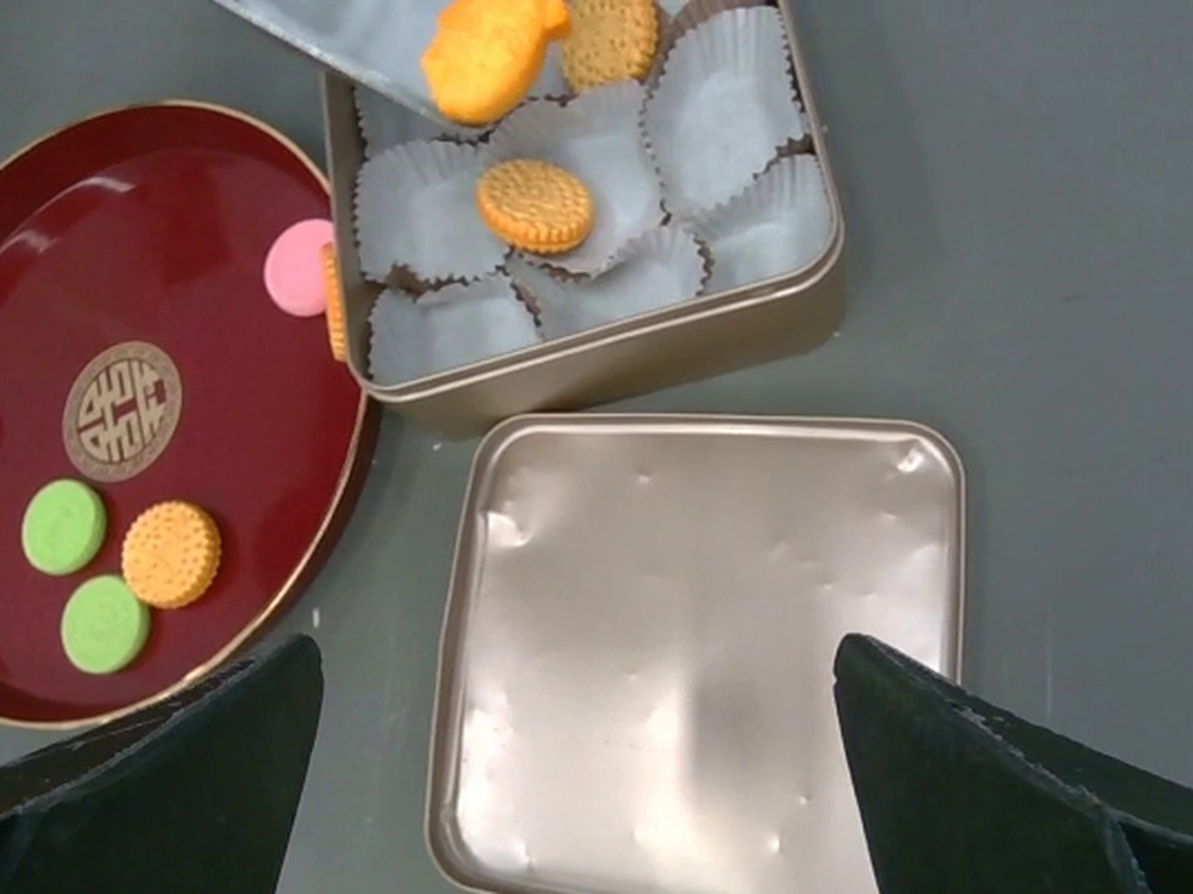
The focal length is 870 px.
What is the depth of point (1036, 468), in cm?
30.4
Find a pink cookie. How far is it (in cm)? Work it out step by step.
Pixel: (295, 282)
Edges: (291, 312), (302, 222)
Apparent size = sqrt((302 - 291)**2 + (312 - 222)**2) = 91 px
Physical size ~ 4.3 cm
Depth = focal length * physical size / apparent size = 870 * 4.3 / 91 = 41.1 cm
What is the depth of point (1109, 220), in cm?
31.3
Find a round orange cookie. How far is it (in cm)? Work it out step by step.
Pixel: (171, 552)
Edges: (171, 501), (171, 607)
Apparent size = 607 - 501 = 106 px
Physical size ~ 4.8 cm
Depth = focal length * physical size / apparent size = 870 * 4.8 / 106 = 39.4 cm
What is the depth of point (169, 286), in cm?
42.7
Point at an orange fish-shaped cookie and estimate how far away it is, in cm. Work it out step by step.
Pixel: (481, 60)
Edges: (421, 61), (543, 61)
Apparent size = 543 - 421 = 122 px
Physical size ~ 3.8 cm
Depth = focal length * physical size / apparent size = 870 * 3.8 / 122 = 27.1 cm
